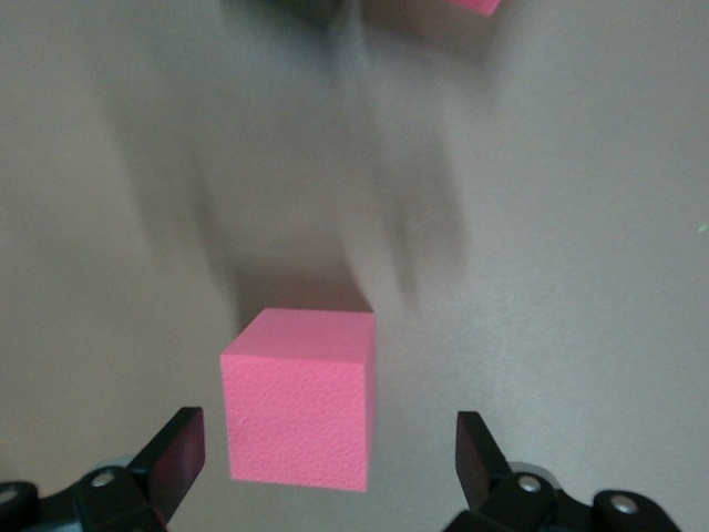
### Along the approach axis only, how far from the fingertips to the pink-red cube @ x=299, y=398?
Counting only the direction the gripper points, the pink-red cube @ x=299, y=398 is ahead of the jaw tips by 0.8 centimeters.

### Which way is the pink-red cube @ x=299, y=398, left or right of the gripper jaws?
From the hand's current position, the pink-red cube @ x=299, y=398 is to the left.

